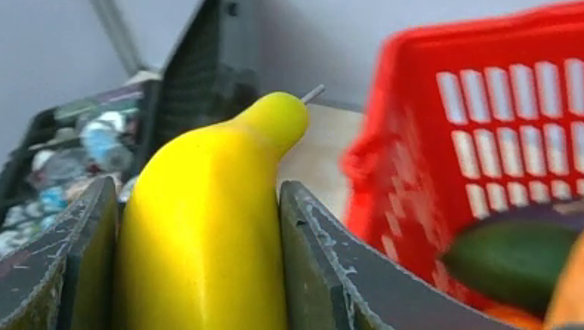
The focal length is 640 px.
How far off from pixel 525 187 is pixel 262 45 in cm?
50.1

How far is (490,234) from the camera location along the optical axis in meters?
0.446

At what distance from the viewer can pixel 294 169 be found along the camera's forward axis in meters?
0.766

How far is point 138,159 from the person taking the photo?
0.765 m

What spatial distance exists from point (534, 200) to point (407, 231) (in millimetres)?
152

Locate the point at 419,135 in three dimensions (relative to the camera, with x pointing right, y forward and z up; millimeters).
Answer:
(89, 465, 22)

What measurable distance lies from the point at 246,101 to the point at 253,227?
1.535 feet

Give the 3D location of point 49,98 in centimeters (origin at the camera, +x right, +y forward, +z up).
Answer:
(-40.2, 101.7, 10.9)

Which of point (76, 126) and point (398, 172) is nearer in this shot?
point (398, 172)

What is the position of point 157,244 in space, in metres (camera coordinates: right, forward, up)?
(-0.025, 0.119, -0.015)

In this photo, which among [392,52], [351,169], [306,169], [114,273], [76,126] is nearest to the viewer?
[114,273]

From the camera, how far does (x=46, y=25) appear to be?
0.983m

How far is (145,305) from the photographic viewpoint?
11.6 cm

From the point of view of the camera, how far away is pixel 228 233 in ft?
0.397

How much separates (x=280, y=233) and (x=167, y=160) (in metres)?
0.028

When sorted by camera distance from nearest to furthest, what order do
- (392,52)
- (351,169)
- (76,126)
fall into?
(351,169) < (392,52) < (76,126)

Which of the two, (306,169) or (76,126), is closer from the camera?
(306,169)

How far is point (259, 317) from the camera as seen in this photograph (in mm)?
116

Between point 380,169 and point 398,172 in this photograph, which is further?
point 398,172

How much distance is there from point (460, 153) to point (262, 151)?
0.386m

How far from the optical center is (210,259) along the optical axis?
0.116m

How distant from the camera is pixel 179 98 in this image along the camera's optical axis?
31.76 inches
